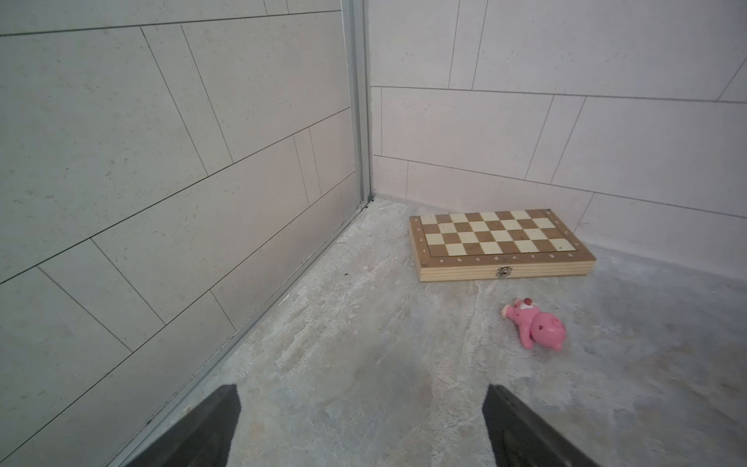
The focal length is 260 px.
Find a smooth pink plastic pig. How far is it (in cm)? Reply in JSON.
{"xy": [540, 326], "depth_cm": 28.8}
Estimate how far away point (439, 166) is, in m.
0.508
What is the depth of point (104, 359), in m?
0.262
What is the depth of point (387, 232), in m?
0.475
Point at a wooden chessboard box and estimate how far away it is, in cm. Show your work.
Position in the image: (502, 244)
Endpoints: (413, 248), (580, 241)
Size in the image = √((580 - 413)² + (248 - 241)²) = 167 px
Actual size ≈ 24.5 cm
Distance from the camera = focal length × actual size / size in the image = 260 × 24.5 / 167 = 38.1 cm
